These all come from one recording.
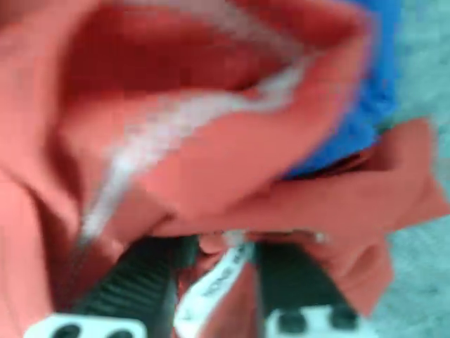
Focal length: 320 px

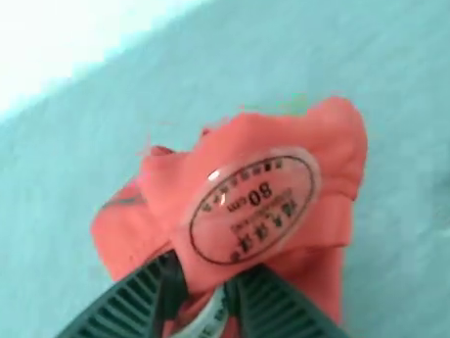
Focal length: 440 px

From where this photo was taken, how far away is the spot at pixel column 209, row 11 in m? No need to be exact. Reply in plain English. The photo places the spot at pixel column 209, row 11 at a depth of 0.37 m.
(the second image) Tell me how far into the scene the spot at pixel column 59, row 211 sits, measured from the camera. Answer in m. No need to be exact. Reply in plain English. The z-distance from the camera to the spot at pixel column 59, row 211 is 0.33 m.
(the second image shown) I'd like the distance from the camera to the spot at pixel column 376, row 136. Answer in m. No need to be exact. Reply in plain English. Looking through the camera, the spot at pixel column 376, row 136 is about 0.32 m away.
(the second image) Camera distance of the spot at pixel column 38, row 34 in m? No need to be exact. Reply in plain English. The distance from the camera to the spot at pixel column 38, row 34 is 0.38 m.
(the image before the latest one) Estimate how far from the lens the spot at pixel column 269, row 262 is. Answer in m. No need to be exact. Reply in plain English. The camera sees the spot at pixel column 269, row 262 at a depth of 0.10 m.
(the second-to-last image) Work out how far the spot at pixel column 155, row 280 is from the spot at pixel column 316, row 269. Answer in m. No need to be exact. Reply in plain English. The distance from the spot at pixel column 155, row 280 to the spot at pixel column 316, row 269 is 0.05 m.
